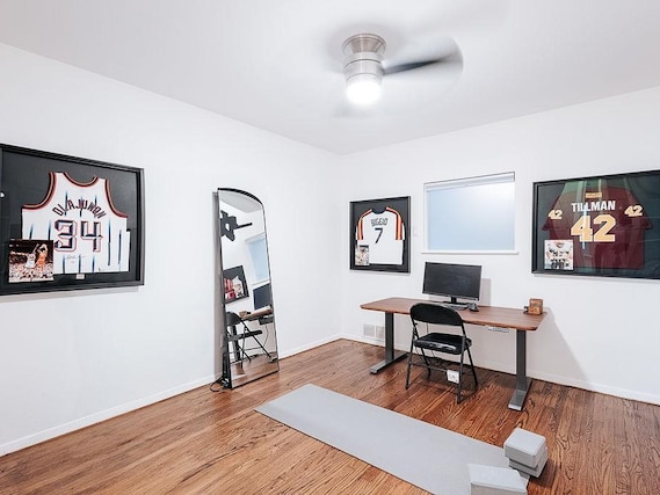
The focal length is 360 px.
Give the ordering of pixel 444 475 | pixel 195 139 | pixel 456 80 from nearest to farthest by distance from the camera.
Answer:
pixel 444 475 < pixel 456 80 < pixel 195 139

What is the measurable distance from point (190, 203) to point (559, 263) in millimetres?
3462

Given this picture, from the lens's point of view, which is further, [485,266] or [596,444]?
[485,266]

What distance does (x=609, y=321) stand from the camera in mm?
3111

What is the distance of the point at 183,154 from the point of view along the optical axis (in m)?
3.25

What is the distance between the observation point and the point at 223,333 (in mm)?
3451

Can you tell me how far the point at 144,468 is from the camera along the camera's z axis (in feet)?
7.03

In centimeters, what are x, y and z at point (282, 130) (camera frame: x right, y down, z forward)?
(-53, -130, 399)

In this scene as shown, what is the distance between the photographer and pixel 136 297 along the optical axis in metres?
2.92

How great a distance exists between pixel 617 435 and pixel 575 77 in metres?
2.61

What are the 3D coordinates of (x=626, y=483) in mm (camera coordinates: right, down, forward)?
(1633, 1301, 1968)

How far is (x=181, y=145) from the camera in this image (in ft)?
10.6

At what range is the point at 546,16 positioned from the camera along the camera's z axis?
202 cm

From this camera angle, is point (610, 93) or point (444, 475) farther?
point (610, 93)

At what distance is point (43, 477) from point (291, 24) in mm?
2988

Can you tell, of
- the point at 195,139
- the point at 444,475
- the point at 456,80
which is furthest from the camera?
the point at 195,139

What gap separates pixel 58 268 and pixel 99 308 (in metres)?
0.41

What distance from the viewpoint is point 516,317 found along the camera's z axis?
3.19 m

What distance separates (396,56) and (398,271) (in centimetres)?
260

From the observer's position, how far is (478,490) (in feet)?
5.83

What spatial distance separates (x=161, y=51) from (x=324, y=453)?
2844mm

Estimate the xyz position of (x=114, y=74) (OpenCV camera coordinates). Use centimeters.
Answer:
(-163, -131, 271)
